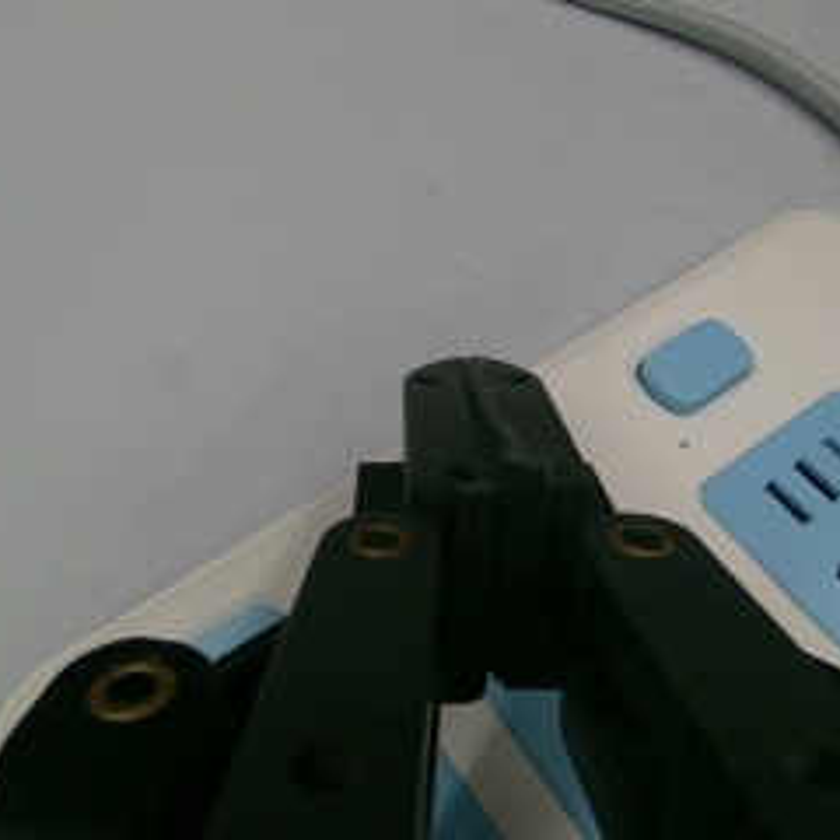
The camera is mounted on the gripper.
Input: Determine the physical width of the small blue square button. Give it in mm.
Output: 11 mm.
Input: distance from camera to the small blue square button?
[a] 26 mm [b] 72 mm [c] 44 mm [d] 118 mm
Output: d
